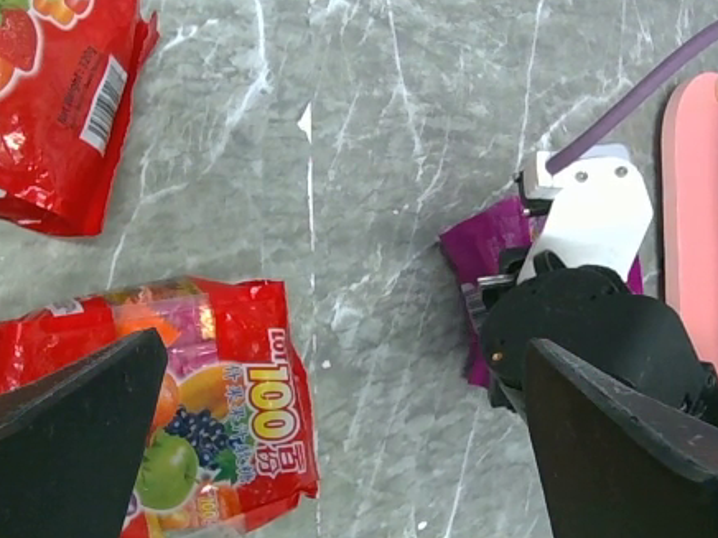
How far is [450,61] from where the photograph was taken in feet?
1.662

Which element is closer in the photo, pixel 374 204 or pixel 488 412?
pixel 374 204

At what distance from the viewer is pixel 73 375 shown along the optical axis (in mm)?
113

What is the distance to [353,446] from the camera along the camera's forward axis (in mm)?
437

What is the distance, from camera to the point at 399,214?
0.470 metres

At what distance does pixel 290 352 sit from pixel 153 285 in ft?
0.274

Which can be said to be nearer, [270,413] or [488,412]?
[270,413]

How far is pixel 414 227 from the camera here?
1.564ft

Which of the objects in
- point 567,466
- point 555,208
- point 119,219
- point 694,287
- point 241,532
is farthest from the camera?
point 694,287

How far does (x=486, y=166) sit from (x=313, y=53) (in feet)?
0.552

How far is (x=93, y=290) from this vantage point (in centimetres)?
35.6

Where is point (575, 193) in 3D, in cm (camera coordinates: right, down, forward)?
(10.2, -3.6, 30.4)

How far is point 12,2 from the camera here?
0.285 meters

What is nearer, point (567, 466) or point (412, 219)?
point (567, 466)

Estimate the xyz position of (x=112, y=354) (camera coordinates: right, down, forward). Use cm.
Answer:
(-4.8, 1.7, 12.6)

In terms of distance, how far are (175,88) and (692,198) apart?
1.638 ft

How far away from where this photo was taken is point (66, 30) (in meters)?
0.300

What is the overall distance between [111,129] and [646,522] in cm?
31.4

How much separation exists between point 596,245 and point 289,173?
20.7 centimetres

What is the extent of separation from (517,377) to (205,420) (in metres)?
0.170

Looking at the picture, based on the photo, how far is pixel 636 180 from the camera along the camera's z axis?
303 millimetres

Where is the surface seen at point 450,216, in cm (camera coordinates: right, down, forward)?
(7.0, -4.0, 49.6)

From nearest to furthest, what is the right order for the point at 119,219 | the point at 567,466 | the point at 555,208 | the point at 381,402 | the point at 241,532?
the point at 567,466, the point at 555,208, the point at 241,532, the point at 119,219, the point at 381,402
